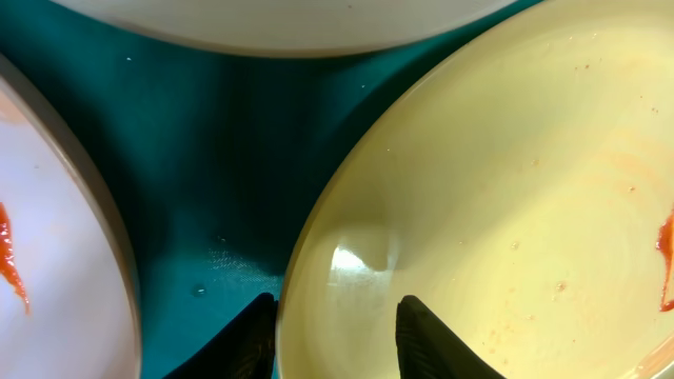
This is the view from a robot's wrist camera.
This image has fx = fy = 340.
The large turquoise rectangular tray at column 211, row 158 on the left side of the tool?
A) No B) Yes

B

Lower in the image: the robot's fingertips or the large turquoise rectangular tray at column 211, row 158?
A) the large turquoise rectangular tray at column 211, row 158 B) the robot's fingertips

B

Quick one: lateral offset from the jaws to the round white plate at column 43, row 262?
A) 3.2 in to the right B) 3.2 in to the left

B

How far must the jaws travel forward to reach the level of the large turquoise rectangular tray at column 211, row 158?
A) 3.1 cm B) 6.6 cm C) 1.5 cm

C

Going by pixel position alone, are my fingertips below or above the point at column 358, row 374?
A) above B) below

A

